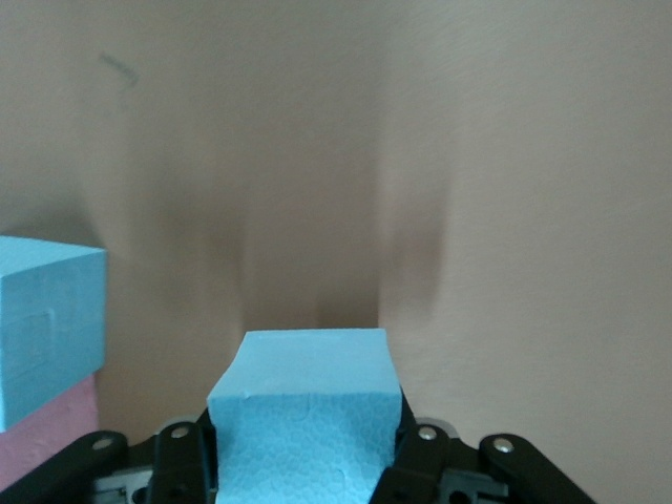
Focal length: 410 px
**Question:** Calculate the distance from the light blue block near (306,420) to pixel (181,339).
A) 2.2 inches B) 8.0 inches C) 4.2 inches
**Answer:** C

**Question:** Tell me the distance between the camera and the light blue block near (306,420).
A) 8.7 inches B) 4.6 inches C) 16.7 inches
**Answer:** B

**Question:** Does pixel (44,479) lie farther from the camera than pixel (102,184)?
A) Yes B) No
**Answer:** B

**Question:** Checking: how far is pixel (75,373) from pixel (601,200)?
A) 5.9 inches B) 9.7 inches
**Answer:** B

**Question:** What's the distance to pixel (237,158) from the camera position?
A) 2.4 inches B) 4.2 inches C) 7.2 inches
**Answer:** C

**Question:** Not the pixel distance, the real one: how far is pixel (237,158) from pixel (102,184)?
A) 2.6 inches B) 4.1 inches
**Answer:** A

